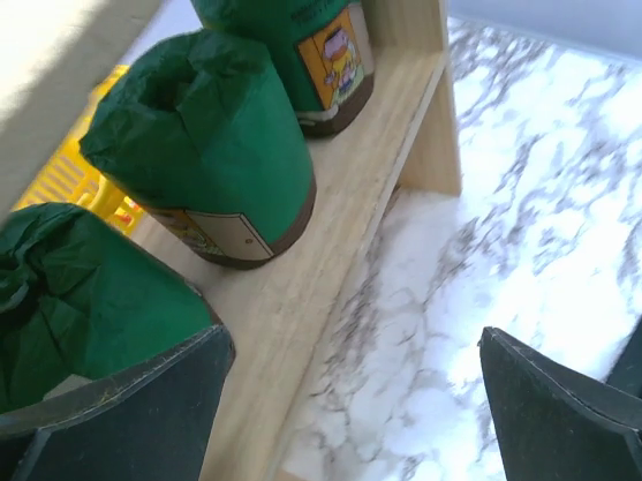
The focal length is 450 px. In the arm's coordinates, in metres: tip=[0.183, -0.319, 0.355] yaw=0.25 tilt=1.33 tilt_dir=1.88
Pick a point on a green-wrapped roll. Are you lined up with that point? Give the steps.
Green-wrapped roll: pixel (196, 133)
Going straight down, the gripper lands at: (449, 447)
Error right in the picture ≈ -0.089 m
Error up in the picture ≈ 0.124 m
Picture right, in the arm's axes = (cos(yaw), sin(yaw)) = (cos(0.25), sin(0.25)) = (0.969, 0.247)
Picture up, in the arm's axes = (-sin(yaw), cos(yaw)) = (-0.247, 0.969)
Move = error right * picture right + error up * picture up = -0.089 * (0.969, 0.247) + 0.124 * (-0.247, 0.969) = (-0.117, 0.098) m
Goal = tip + move = (0.183, -0.319) + (-0.117, 0.098) = (0.066, -0.221) m
Distance to move = sqrt((-0.117)^2 + 0.098^2) = 0.153 m
Lined up (within 0.02 m)? 0.153 >= 0.02, so no
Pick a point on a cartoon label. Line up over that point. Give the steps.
Cartoon label: pixel (226, 235)
Going straight down, the gripper lands at: (449, 447)
Error right in the picture ≈ -0.110 m
Error up in the picture ≈ 0.107 m
Picture right, in the arm's axes = (cos(yaw), sin(yaw)) = (cos(0.25), sin(0.25)) = (0.969, 0.247)
Picture up, in the arm's axes = (-sin(yaw), cos(yaw)) = (-0.247, 0.969)
Move = error right * picture right + error up * picture up = -0.110 * (0.969, 0.247) + 0.107 * (-0.247, 0.969) = (-0.133, 0.077) m
Goal = tip + move = (0.183, -0.319) + (-0.133, 0.077) = (0.050, -0.242) m
Distance to move = sqrt((-0.133)^2 + 0.077^2) = 0.154 m
Lined up to begin with (within 0.02 m)? 0.154 >= 0.02, so no
